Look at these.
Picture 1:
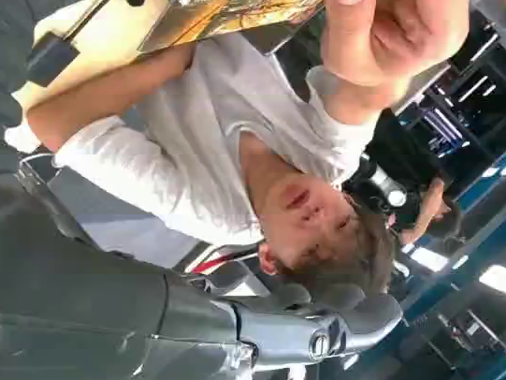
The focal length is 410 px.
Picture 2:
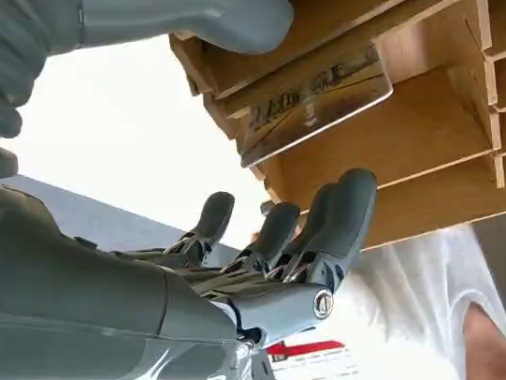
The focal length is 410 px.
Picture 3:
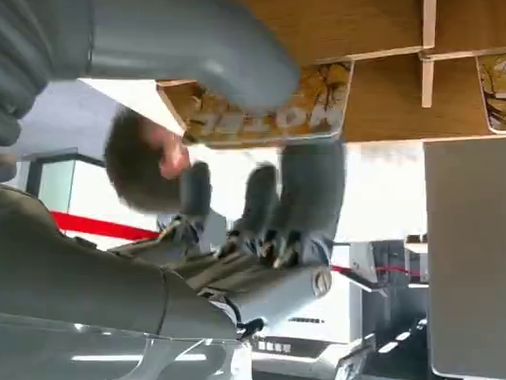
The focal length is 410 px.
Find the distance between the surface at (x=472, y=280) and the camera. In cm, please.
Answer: 23.2
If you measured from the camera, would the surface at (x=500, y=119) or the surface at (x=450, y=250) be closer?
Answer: surface at (x=500, y=119)
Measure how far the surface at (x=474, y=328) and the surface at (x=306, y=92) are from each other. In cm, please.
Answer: 18.0
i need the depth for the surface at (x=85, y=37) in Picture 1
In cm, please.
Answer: 55.3
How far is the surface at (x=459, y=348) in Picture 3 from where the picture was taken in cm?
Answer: 21.9
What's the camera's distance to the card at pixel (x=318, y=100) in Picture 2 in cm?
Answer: 13.1
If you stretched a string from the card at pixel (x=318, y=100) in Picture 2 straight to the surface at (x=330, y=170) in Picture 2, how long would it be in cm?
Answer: 6.9
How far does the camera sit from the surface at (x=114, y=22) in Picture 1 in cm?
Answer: 56.3
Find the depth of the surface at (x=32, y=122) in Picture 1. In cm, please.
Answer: 58.8
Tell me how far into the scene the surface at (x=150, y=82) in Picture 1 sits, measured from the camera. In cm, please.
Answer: 67.7
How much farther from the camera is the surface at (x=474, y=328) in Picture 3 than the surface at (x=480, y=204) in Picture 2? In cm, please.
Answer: 3.6
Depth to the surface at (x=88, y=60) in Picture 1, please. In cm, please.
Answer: 59.1
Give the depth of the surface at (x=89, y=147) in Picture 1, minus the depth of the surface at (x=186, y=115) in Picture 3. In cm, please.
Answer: 43.0
